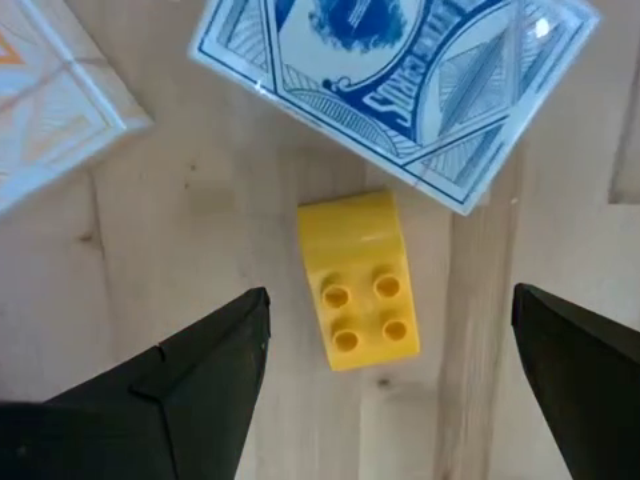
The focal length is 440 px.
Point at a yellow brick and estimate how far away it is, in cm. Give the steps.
Position in the image: (360, 295)
Endpoints: (344, 198), (373, 365)
Size in the image = sqrt((373 - 344)^2 + (365 - 198)^2) = 169 px
True size: about 5.9 cm
Depth = focal length * true size / size in the image = 440 * 5.9 / 169 = 15.4 cm
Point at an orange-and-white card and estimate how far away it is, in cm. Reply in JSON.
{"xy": [2, 94], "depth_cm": 12.3}
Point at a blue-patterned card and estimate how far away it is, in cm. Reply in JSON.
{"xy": [395, 82], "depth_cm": 12.6}
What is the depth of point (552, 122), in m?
0.155
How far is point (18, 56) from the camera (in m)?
0.120
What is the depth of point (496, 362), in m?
0.193
